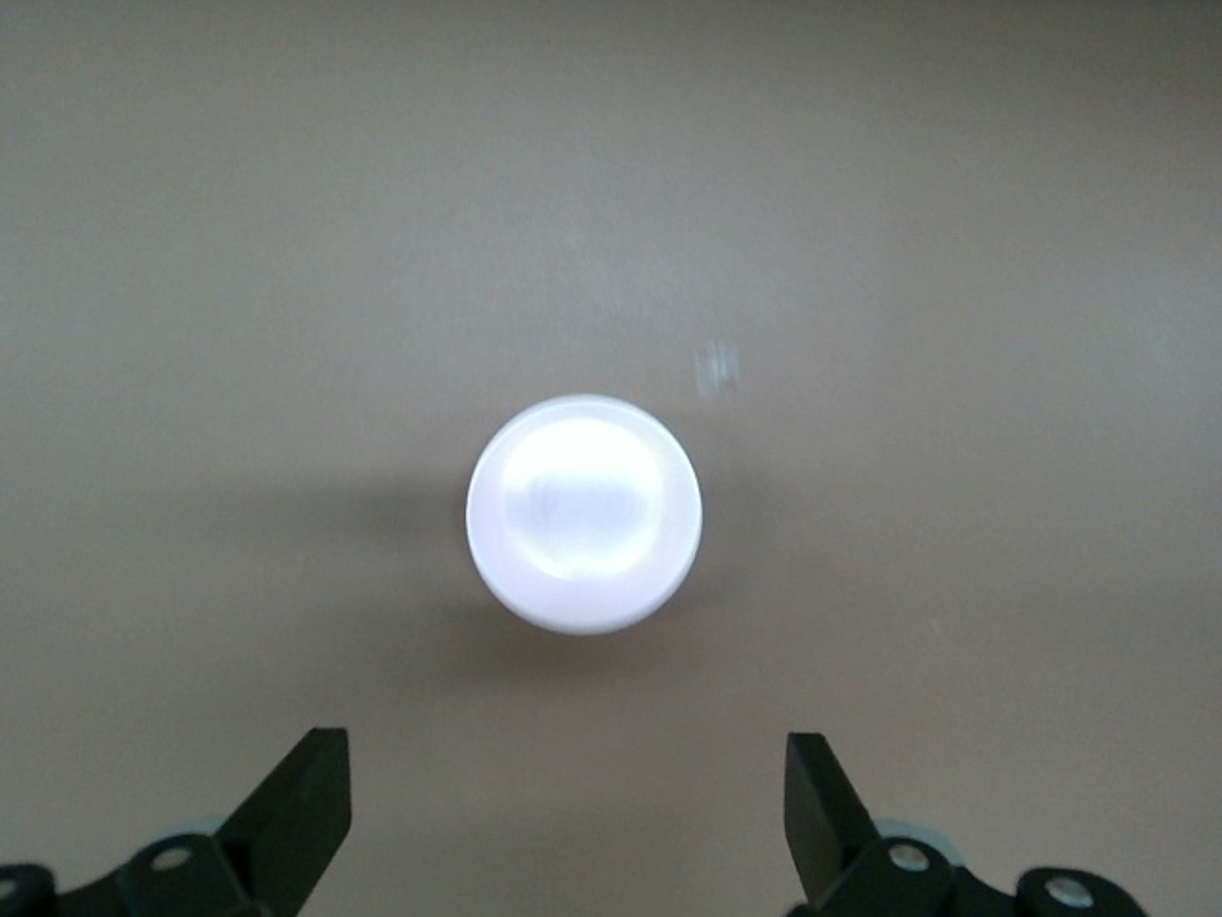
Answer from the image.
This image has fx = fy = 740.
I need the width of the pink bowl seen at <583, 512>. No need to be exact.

Approx. 0.13 metres

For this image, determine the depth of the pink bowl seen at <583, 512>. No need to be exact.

Approx. 0.42 metres

